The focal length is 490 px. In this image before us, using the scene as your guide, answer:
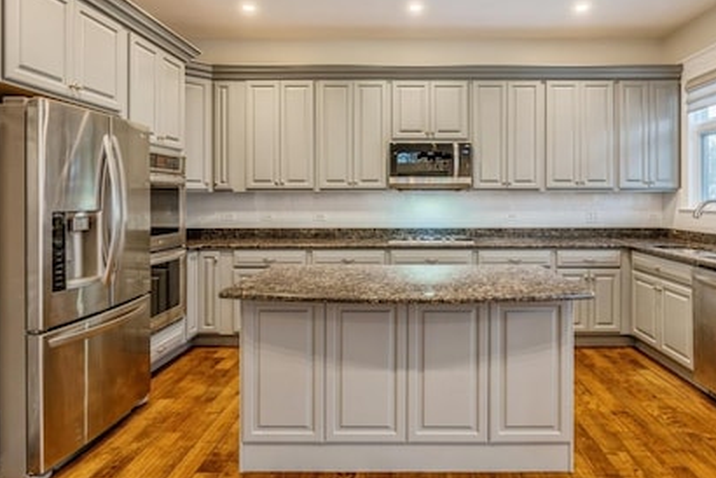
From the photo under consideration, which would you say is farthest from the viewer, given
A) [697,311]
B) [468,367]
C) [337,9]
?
[337,9]

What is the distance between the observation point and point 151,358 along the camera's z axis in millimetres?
3748

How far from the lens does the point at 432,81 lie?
15.2 ft

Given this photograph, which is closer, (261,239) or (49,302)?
(49,302)

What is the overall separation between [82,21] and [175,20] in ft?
6.20

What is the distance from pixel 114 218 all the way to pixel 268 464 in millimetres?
1561

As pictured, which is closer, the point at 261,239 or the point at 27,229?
the point at 27,229

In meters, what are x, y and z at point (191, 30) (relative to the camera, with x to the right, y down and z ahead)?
(-1.62, -2.08, 4.93)

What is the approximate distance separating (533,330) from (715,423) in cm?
156

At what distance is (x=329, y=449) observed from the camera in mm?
2527

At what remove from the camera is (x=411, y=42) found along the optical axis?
4.92m

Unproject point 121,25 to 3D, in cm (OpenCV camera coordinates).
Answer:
(-155, -143, 335)

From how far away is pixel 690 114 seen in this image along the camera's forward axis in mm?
4300

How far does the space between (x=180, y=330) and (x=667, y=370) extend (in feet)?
13.0

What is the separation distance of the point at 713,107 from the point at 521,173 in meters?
1.78

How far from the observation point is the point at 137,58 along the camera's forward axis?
3.55m

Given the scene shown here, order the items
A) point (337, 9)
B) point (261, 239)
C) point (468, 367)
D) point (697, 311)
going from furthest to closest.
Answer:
point (261, 239) > point (337, 9) > point (697, 311) > point (468, 367)

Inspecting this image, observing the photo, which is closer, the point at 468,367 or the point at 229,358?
the point at 468,367

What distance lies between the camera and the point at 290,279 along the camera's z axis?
2515 mm

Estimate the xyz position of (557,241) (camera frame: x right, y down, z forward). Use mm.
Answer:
(1934, 19, 4585)

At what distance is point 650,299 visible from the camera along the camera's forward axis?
12.9 feet

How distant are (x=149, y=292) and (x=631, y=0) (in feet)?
14.2

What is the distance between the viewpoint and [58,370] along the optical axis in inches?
103
